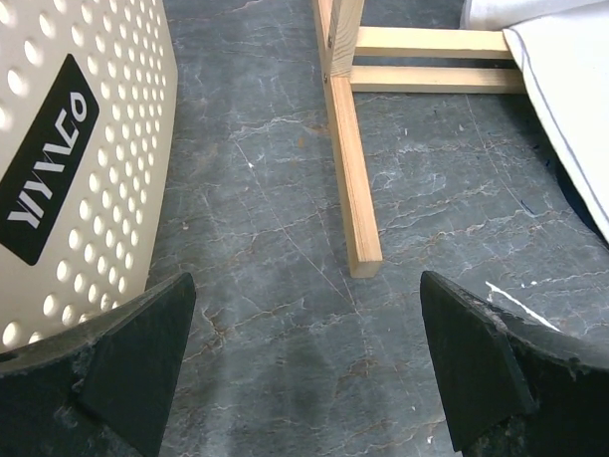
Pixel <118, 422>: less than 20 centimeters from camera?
Yes
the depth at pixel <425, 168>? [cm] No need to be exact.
Around 24 centimeters
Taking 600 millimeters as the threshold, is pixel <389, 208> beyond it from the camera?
No
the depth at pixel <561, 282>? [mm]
Around 211 millimeters
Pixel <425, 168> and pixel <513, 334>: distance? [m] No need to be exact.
Around 0.17 meters
